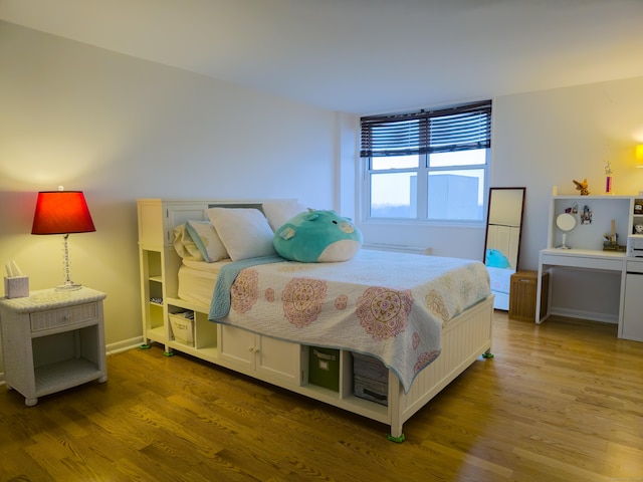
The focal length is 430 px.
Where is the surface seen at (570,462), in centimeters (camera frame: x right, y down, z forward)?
(114, 101, 196)

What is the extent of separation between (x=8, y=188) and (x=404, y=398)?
2759 mm

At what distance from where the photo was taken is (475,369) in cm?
305

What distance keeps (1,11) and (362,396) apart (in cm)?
306

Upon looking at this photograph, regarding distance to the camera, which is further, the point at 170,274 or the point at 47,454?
the point at 170,274

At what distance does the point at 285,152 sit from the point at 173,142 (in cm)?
142

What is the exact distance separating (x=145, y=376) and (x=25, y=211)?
4.44 ft

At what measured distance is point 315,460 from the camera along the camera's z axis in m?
1.98

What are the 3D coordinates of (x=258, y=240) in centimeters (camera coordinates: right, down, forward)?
(-48, 0, 326)

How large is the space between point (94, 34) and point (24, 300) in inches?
70.6

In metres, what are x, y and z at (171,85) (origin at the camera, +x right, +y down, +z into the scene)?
(-1.27, -1.31, 3.62)

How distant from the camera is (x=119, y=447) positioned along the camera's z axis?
82.3 inches

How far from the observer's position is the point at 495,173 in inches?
185

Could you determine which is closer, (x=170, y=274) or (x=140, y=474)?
(x=140, y=474)

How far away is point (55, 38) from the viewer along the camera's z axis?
2.92m

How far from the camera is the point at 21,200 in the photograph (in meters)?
2.83

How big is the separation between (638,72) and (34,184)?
192 inches

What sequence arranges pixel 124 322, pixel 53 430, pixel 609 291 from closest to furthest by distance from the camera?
pixel 53 430, pixel 124 322, pixel 609 291

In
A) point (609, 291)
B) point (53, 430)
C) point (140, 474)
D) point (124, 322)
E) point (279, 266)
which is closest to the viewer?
point (140, 474)

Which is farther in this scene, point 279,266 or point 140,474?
point 279,266

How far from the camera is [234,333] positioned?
2854mm

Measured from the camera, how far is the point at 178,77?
3670 mm

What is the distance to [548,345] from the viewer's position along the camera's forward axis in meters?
3.50
